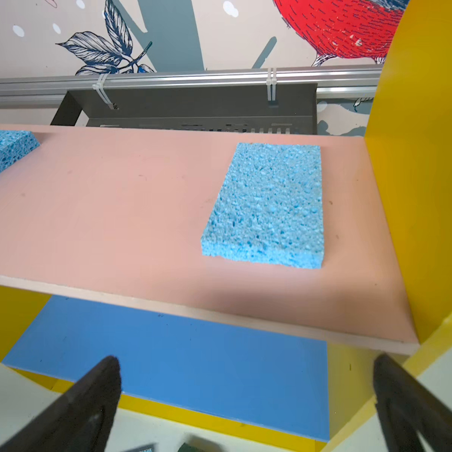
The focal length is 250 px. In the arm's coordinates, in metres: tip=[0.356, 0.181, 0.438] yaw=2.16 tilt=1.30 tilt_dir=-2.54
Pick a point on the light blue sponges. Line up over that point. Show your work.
Light blue sponges: at (264, 203)
Going straight down, the gripper lands at: (250, 392)
Offset right in the image ~ 0.010 m
Offset up in the image ~ 0.104 m
Image right, in the arm's axes = (cos(yaw), sin(yaw)) = (cos(2.16), sin(2.16)) = (-0.556, 0.831)
Image up, in the arm's axes = (-sin(yaw), cos(yaw)) = (-0.831, -0.556)
Move = offset right * image right + offset up * image up = 0.010 * (-0.556, 0.831) + 0.104 * (-0.831, -0.556) = (-0.092, -0.050) m
Goal = tip + move = (0.356, 0.181) + (-0.092, -0.050) = (0.264, 0.131) m
Length of the move = sqrt((-0.092)**2 + (-0.050)**2) = 0.105 m
Lined up to begin with (within 0.02 m)? 0.105 >= 0.02, so no
